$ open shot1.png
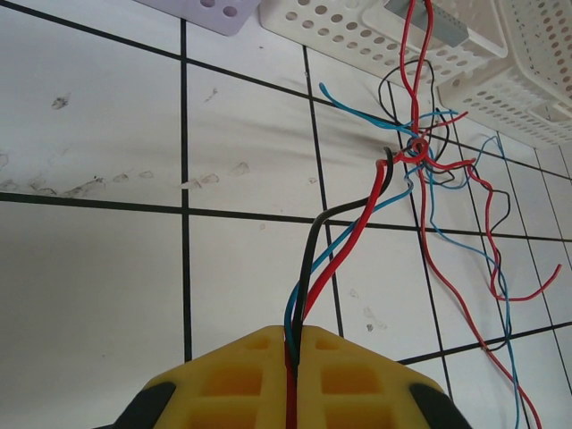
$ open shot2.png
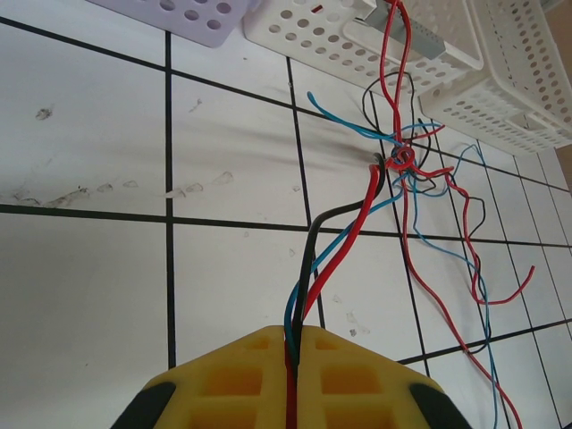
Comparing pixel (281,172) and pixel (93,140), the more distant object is pixel (281,172).
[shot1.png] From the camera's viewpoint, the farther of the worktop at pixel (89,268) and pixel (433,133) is pixel (433,133).
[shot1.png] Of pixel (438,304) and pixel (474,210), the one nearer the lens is pixel (438,304).
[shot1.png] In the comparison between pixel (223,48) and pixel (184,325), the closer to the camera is pixel (184,325).
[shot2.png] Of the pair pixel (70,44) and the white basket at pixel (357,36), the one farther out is the white basket at pixel (357,36).
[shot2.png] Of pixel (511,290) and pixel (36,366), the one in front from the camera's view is pixel (36,366).
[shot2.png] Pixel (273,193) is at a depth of twenty-four centimetres.
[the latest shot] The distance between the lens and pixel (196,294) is nineteen centimetres.
